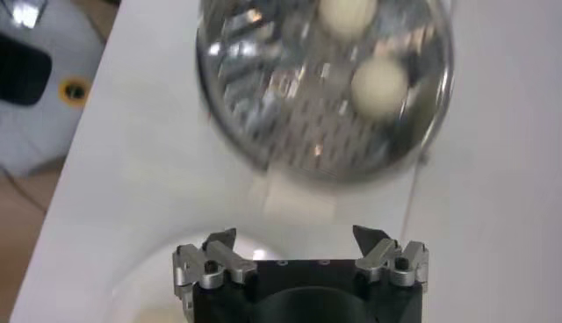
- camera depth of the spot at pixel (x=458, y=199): 60.5cm
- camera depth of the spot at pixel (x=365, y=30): 38.1cm
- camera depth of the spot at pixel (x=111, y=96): 42.8cm
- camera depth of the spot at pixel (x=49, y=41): 83.7cm
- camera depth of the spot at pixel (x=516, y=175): 65.8cm
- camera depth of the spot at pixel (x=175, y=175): 45.1cm
